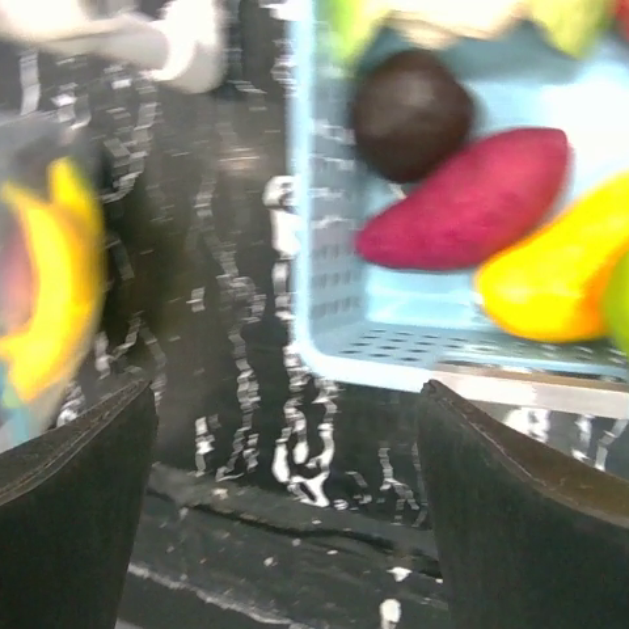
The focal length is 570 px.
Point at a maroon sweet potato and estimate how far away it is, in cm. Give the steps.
Pixel: (485, 197)
Edges: (387, 267), (567, 140)
Size in the image = √((567 - 387)² + (267 - 140)²) = 220 px
Actual size ≈ 10.2 cm
Distance = focal length × actual size / size in the image = 570 × 10.2 / 220 = 26.4 cm
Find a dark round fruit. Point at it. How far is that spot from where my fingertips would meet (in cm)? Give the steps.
Where the fingertips would meet: at (284, 393), depth ≈ 14.9 cm
Dark round fruit: at (412, 114), depth ≈ 26.6 cm
Forward = object depth - fingertip depth = 26.6 - 14.9 = 11.7 cm
Right of the fingertips ≈ 5.8 cm
Down from the fingertips ≈ -11.6 cm
Straight-line distance = √(forward² + right² + down²) = √(11.7² + 5.8² + (-11.6)²) = 17.5 cm
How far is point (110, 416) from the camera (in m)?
0.12
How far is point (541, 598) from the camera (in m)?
0.07
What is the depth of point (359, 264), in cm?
32.9
